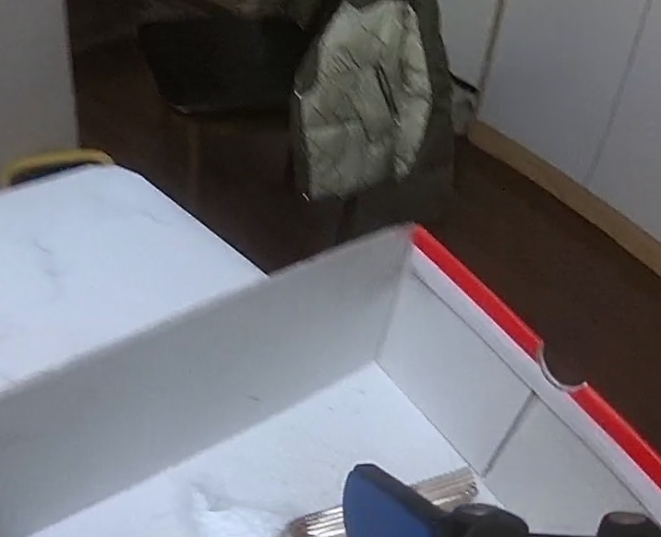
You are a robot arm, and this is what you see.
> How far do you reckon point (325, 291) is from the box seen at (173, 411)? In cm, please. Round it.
Around 9cm, point to point.
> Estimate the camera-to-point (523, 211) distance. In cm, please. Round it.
I'd say 188cm.
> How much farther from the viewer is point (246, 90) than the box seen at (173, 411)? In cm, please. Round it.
My estimate is 97cm.
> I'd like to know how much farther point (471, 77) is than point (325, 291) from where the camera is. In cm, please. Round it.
Approximately 166cm.
